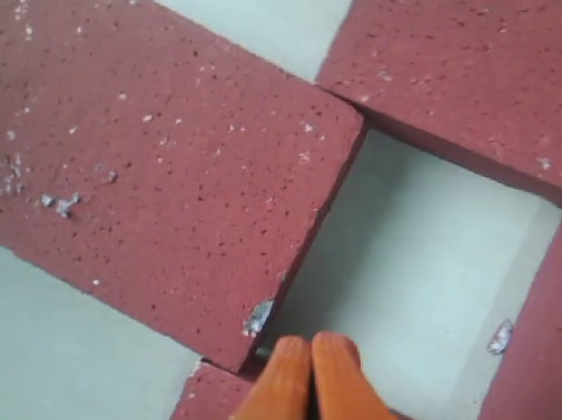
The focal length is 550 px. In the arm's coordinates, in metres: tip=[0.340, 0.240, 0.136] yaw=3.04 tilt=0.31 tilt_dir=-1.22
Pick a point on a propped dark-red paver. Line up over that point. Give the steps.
Propped dark-red paver: at (539, 88)
Going straight down, the gripper lands at: (352, 272)
Offset right in the picture ≈ 0.073 m
Offset up in the picture ≈ 0.082 m
Picture right, in the arm's axes = (cos(yaw), sin(yaw)) = (cos(3.04), sin(3.04)) = (-0.995, 0.101)
Picture up, in the arm's axes = (-sin(yaw), cos(yaw)) = (-0.101, -0.995)
Move = offset right × picture right + offset up × picture up = 0.073 × (-0.995, 0.101) + 0.082 × (-0.101, -0.995) = (-0.081, -0.074) m
Goal = tip + move = (0.340, 0.240) + (-0.081, -0.074) = (0.259, 0.166) m
Distance to move = √((-0.081)² + (-0.074)²) = 0.110 m
Lined up already (within 0.02 m)? 0.110 ≥ 0.02, so no
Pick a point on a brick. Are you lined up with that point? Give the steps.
Brick: at (203, 157)
Going straight down, the gripper lands at: (352, 272)
Offset right in the picture ≈ -0.062 m
Offset up in the picture ≈ 0.053 m
Picture right, in the arm's axes = (cos(yaw), sin(yaw)) = (cos(3.04), sin(3.04)) = (-0.995, 0.101)
Picture up, in the arm's axes = (-sin(yaw), cos(yaw)) = (-0.101, -0.995)
Move = offset right × picture right + offset up × picture up = -0.062 × (-0.995, 0.101) + 0.053 × (-0.101, -0.995) = (0.056, -0.059) m
Goal = tip + move = (0.340, 0.240) + (0.056, -0.059) = (0.396, 0.181) m
Distance to move = √(0.056² + (-0.059)²) = 0.081 m
Lined up (within 0.02 m)? 0.081 ≥ 0.02, so no
